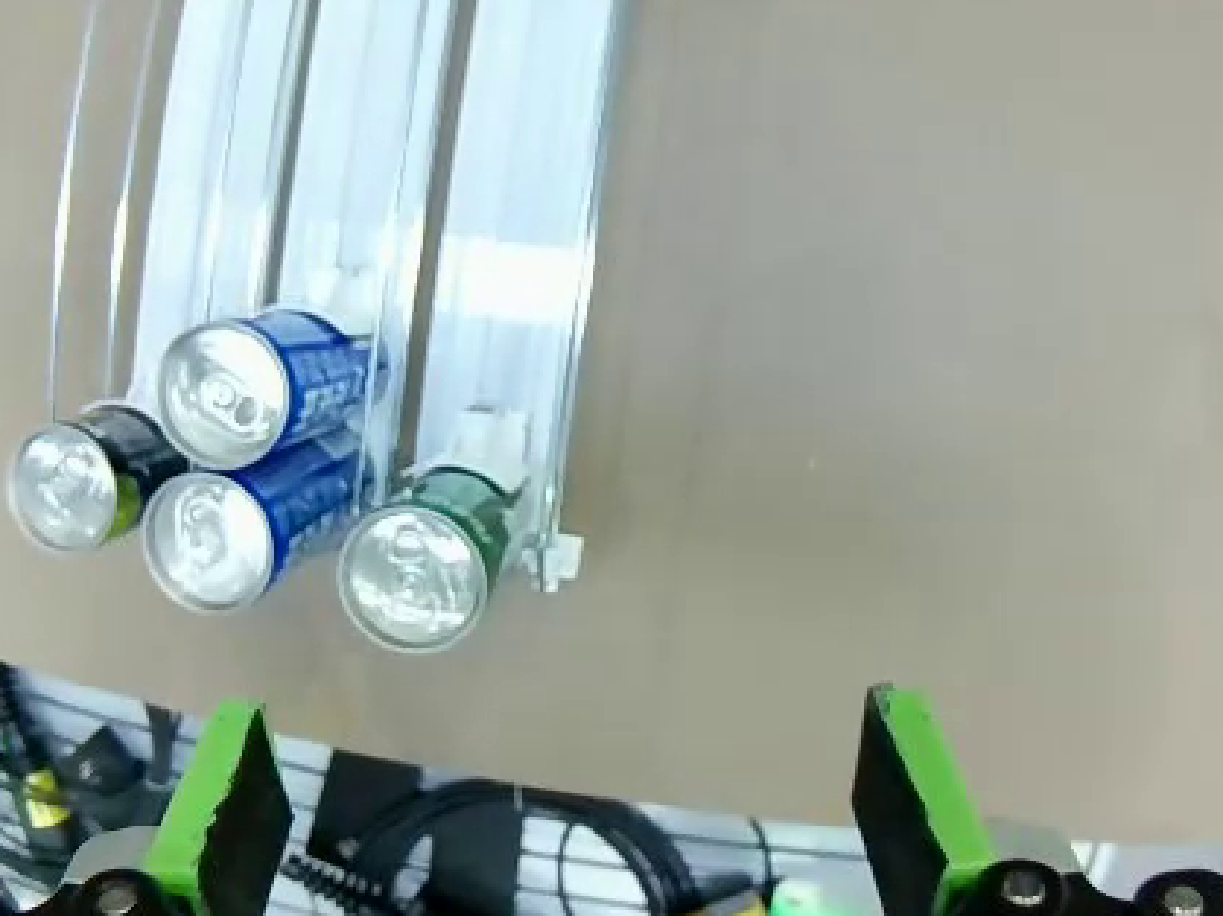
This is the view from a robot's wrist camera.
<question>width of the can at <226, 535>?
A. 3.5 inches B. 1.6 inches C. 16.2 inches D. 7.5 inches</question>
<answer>B</answer>
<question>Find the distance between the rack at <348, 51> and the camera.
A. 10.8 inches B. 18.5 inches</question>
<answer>B</answer>
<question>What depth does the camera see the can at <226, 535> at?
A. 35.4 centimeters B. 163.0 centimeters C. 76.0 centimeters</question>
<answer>A</answer>
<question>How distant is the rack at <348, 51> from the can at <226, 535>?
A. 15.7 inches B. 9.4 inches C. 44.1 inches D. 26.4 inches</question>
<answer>B</answer>
